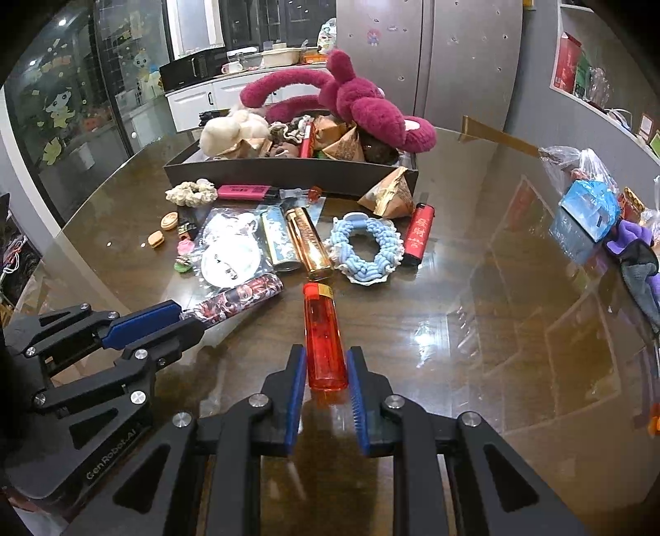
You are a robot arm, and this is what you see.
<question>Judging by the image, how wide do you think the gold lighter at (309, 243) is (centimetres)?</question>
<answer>2.2 cm</answer>
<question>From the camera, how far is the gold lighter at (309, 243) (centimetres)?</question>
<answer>20.0 cm</answer>
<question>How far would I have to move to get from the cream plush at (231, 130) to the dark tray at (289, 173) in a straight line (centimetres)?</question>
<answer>10.0 cm</answer>
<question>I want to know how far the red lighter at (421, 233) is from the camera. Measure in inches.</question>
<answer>8.2 in</answer>
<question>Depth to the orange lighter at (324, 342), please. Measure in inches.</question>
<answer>4.9 in</answer>
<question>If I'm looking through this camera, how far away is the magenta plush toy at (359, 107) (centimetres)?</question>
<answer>23.0 cm</answer>
